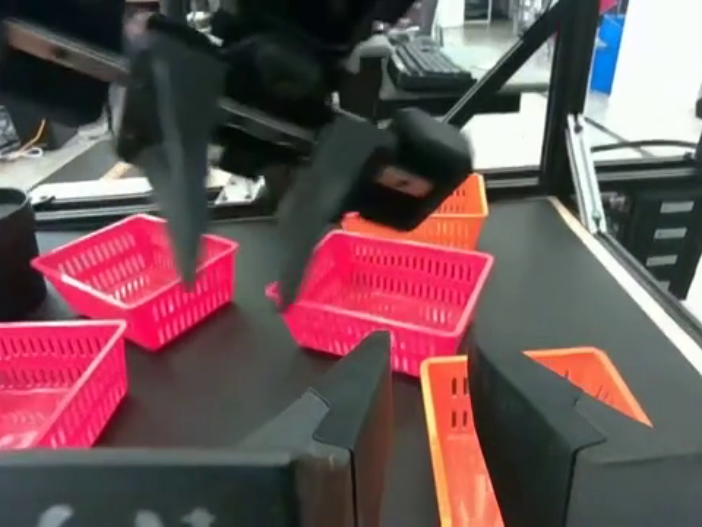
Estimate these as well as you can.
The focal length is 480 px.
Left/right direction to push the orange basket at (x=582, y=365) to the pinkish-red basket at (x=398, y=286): left.
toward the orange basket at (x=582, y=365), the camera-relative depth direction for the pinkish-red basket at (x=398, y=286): closer
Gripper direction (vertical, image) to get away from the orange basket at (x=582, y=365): up.
